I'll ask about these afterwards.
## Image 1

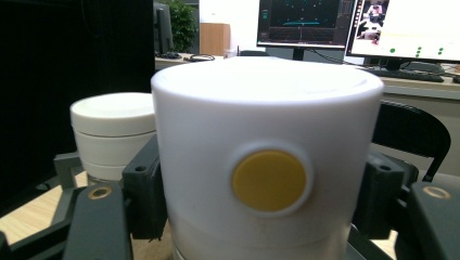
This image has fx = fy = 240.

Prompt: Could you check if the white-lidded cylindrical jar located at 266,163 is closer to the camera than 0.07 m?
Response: Yes.

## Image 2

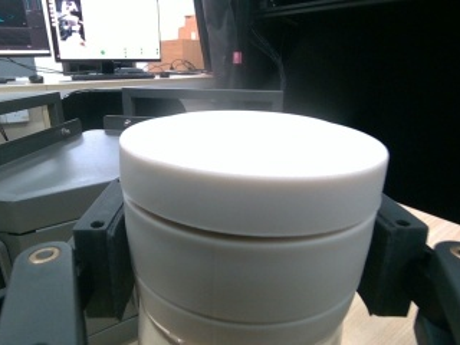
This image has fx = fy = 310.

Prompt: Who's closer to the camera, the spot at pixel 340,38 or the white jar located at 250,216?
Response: The white jar located at 250,216 is nearer the lens.

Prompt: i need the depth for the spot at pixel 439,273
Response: About 0.07 m.

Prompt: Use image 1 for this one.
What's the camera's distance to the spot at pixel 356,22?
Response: The depth is 1.45 m.

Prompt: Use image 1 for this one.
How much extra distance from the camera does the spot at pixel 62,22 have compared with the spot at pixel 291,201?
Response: Around 1.19 m, I think.

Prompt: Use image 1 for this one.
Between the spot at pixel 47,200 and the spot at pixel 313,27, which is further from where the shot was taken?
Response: The spot at pixel 313,27 sits farther back.

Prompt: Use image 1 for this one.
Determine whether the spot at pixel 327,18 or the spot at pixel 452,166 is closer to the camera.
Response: The spot at pixel 452,166, I think.

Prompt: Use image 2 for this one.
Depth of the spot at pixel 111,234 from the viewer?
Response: Looks like 0.07 m.

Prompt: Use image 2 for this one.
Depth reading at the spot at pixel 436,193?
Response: Approximately 1.24 m.

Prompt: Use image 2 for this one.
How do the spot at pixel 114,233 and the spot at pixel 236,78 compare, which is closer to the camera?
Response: the spot at pixel 114,233

